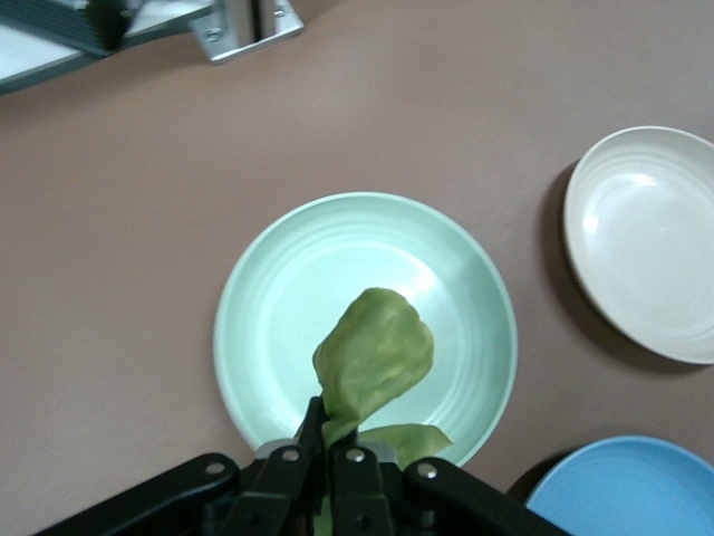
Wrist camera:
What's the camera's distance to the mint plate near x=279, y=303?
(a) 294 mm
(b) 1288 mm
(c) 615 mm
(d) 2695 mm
(a)
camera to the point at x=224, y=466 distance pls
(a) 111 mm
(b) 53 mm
(a)
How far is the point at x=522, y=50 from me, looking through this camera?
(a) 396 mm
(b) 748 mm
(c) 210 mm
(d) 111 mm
(a)
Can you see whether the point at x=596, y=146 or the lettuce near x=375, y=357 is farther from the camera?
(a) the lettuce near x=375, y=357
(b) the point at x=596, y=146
(b)
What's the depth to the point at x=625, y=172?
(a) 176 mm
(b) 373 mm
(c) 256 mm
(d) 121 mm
(b)
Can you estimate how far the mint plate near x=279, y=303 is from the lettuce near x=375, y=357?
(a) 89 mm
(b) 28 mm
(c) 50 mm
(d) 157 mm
(d)
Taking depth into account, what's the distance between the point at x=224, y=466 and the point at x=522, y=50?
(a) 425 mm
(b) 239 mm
(a)
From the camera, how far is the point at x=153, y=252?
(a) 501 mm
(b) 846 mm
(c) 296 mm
(c)
